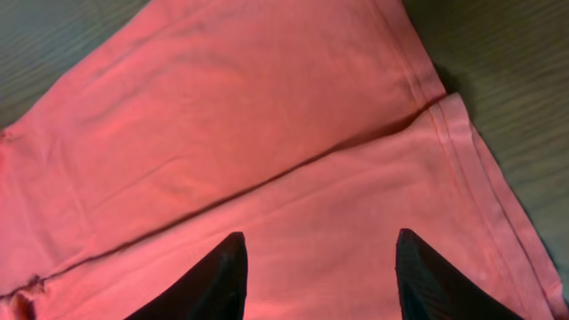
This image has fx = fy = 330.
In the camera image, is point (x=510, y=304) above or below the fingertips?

below

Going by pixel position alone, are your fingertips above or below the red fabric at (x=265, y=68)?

below

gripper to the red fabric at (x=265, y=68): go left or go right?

left

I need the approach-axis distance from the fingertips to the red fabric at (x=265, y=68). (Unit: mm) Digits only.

171

